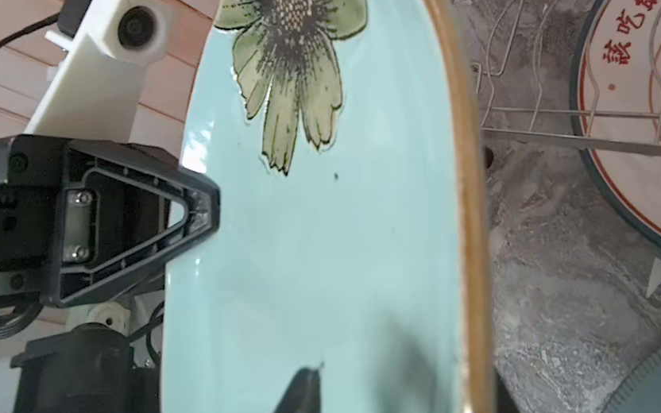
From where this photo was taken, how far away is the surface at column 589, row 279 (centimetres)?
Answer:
roughly 28.5 cm
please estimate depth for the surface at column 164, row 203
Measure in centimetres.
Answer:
roughly 25.7 cm
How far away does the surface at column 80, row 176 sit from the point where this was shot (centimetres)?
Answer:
roughly 24.4 cm
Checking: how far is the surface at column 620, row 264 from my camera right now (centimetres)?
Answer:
roughly 27.5 cm
